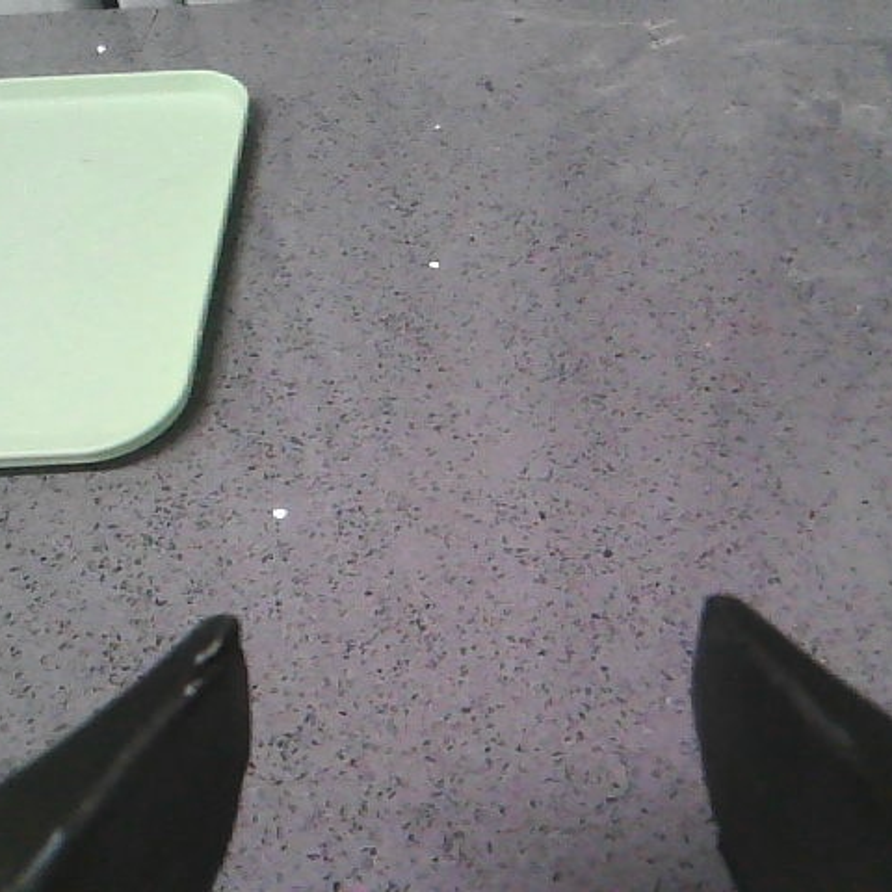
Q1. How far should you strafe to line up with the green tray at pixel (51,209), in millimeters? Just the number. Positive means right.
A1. -204

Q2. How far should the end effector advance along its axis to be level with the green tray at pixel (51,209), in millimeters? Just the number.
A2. 351

